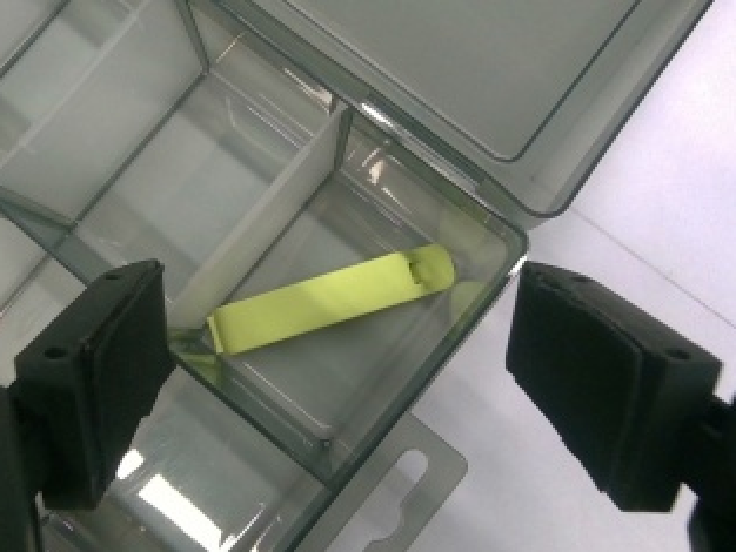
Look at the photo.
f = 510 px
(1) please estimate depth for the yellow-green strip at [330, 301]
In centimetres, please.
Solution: 13.1
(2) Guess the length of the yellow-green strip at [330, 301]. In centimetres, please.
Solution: 6.7
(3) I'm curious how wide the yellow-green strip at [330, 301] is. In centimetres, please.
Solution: 1.3
